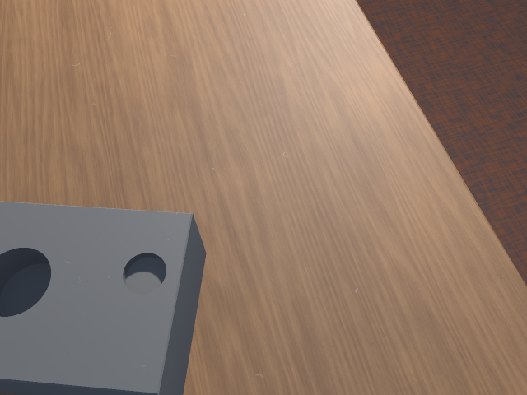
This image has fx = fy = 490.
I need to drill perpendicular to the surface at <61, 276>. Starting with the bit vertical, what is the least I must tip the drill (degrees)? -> 0
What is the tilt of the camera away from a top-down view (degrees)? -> 30
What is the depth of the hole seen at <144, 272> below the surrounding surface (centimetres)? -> 0.4
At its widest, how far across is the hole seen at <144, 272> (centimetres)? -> 1.6
